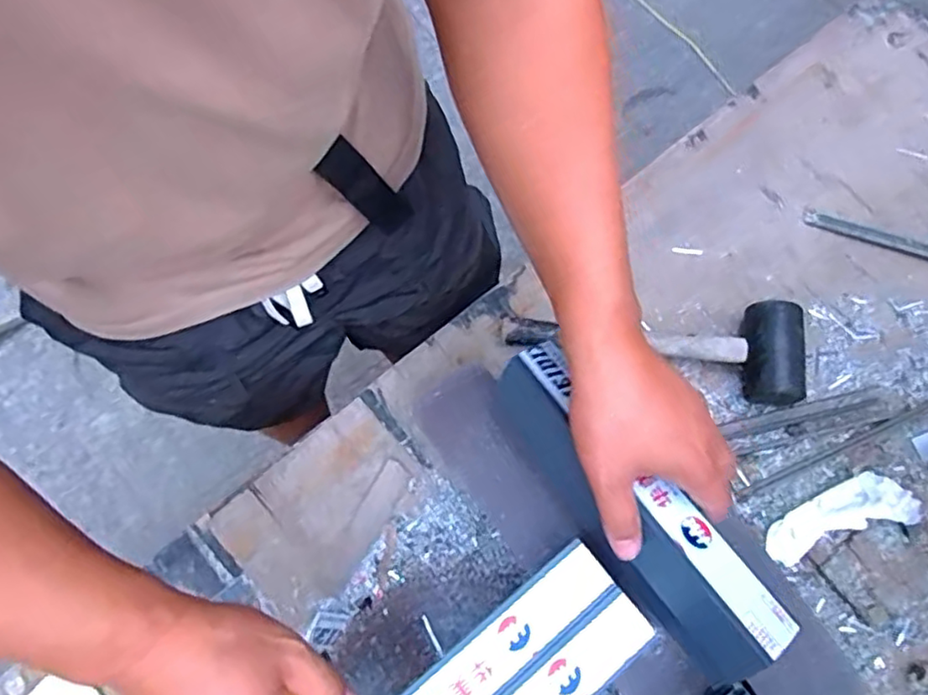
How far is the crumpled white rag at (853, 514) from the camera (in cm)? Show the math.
Edge pixels: (766, 552), (918, 499)
Real span ≈ 15.8 cm
Apparent span = √((918 - 766)² + (552 - 499)²) = 161 px
Focal length ≈ 650 px
Depth = focal length × real span / apparent span = 650 × 15.8 / 161 = 63.8 cm
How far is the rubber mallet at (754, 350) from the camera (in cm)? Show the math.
Edge pixels: (505, 343), (806, 343)
Real span ≈ 30.9 cm
Apparent span = 806 - 505 = 301 px
Depth = focal length × real span / apparent span = 650 × 30.9 / 301 = 66.7 cm
